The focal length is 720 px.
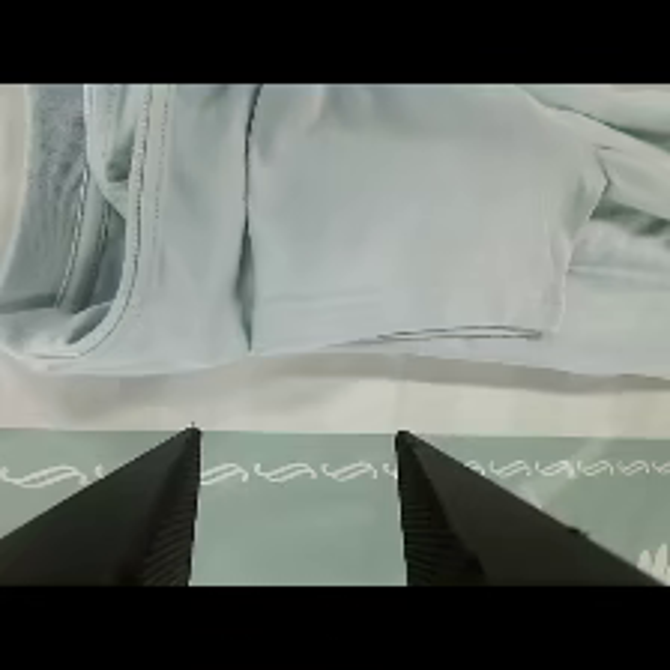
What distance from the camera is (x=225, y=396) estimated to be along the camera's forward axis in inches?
12.05

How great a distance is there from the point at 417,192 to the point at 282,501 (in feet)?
0.511

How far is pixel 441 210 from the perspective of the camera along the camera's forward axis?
34.3cm

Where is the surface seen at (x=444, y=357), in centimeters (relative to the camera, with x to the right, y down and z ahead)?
(6.6, 0.5, 35.9)

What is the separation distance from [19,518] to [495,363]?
0.238 meters

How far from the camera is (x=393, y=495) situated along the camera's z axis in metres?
0.357

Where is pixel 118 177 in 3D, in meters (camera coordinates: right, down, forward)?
(-0.073, -0.064, 0.271)

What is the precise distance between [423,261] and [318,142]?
0.078m

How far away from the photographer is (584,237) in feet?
1.287

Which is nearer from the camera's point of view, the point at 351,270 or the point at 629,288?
the point at 351,270

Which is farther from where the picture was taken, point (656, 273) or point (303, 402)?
point (656, 273)

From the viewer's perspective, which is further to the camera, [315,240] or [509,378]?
[509,378]

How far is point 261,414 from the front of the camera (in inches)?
12.42

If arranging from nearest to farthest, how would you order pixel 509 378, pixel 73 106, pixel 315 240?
1. pixel 73 106
2. pixel 315 240
3. pixel 509 378

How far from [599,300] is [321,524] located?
203mm

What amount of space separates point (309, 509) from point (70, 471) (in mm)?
112

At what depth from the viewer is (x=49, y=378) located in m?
0.270

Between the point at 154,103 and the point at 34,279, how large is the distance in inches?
3.17

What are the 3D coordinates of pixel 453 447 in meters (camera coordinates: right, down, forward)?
(0.073, 0.052, 0.371)

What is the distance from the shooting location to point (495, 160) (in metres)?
0.354

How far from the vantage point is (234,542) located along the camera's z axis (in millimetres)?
319

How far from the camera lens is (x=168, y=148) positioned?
0.913ft

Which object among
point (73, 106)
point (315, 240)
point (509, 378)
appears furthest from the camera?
point (509, 378)
